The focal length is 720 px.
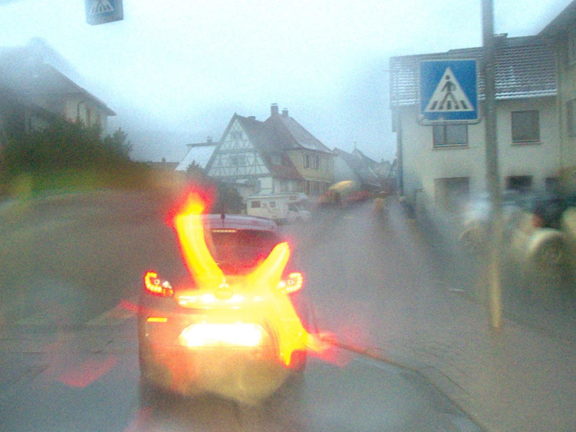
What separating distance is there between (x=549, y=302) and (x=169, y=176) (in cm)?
2379

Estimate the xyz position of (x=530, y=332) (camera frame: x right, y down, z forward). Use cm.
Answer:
(278, 128, 848)

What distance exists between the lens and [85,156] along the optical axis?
25.7 metres

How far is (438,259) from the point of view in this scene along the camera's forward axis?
1905 cm

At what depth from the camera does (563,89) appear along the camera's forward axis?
27517mm

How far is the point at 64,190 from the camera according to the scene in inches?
957

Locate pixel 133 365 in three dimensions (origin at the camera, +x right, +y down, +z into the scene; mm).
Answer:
(-1313, 1211, 6049)

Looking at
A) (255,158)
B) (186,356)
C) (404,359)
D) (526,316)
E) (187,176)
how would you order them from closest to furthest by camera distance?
(186,356)
(404,359)
(526,316)
(187,176)
(255,158)

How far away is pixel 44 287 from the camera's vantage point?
47.6ft

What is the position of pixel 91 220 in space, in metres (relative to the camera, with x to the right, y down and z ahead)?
(-6.95, 0.16, 25.04)

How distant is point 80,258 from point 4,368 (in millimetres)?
13784

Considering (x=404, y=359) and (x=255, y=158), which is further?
(x=255, y=158)

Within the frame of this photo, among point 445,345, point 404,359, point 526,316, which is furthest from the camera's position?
point 526,316

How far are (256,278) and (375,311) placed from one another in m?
4.79

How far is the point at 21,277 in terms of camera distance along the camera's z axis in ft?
53.5

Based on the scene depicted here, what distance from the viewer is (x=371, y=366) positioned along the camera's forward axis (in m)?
7.40

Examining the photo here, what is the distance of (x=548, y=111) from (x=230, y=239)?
29.6 metres

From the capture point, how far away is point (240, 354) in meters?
6.13

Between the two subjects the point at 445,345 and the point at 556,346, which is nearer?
the point at 556,346

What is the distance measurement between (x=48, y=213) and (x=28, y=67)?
34.9 m

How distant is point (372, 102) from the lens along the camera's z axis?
922cm

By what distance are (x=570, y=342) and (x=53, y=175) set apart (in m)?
19.9

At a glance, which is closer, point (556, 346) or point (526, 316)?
point (556, 346)
